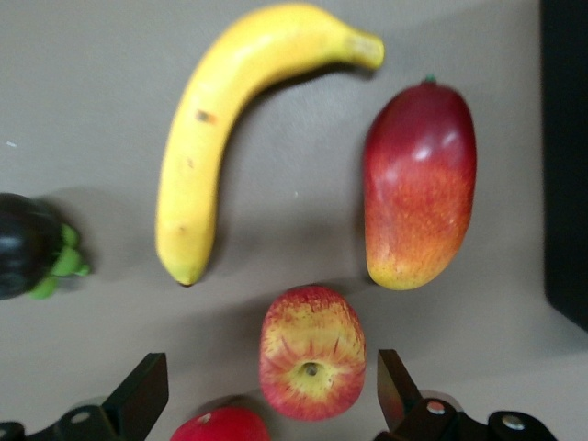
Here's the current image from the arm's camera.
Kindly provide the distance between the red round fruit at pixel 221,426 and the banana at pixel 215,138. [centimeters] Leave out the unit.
18.1
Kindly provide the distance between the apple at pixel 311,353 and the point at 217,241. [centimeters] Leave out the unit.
10.0
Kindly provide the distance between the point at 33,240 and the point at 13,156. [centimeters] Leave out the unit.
6.9
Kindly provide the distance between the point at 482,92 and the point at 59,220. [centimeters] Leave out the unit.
29.3
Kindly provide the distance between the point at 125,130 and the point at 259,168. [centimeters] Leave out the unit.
9.0
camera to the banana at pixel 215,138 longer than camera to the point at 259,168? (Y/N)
N
